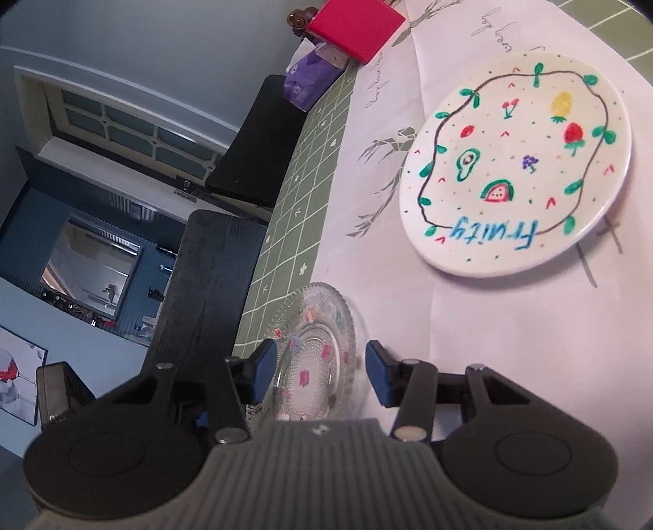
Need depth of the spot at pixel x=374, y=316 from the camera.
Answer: 18.7 centimetres.
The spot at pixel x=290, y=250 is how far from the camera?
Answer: 36.2 centimetres.
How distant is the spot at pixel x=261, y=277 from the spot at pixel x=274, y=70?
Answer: 76.1 centimetres.
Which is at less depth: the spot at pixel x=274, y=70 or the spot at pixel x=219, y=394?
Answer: The spot at pixel x=219, y=394.
